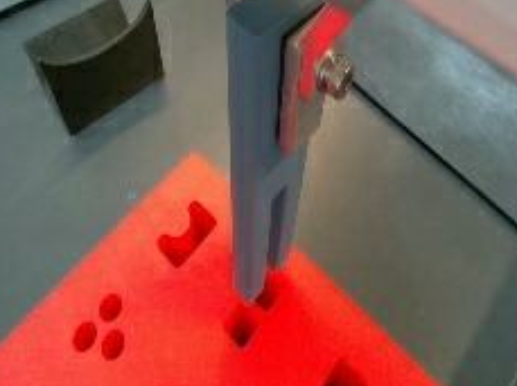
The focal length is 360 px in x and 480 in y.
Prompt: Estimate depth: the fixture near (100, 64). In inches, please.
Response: Roughly 14.4 inches.

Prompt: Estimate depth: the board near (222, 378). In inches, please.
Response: Roughly 8.6 inches.

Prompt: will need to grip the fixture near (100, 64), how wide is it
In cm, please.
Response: Around 12.2 centimetres across.

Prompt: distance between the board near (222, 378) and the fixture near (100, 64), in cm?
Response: They're about 27.5 centimetres apart.

